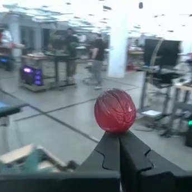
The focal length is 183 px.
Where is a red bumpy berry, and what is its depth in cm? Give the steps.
Pixel: (115, 110)
Endpoints: (94, 111), (136, 111)
Size in the image = 136 - 94 = 42 px
Actual size ≈ 2.3 cm
Depth = focal length * actual size / size in the image = 183 * 2.3 / 42 = 10.0 cm
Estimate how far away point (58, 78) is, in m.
5.602
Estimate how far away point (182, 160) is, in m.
2.392
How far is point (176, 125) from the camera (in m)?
3.268
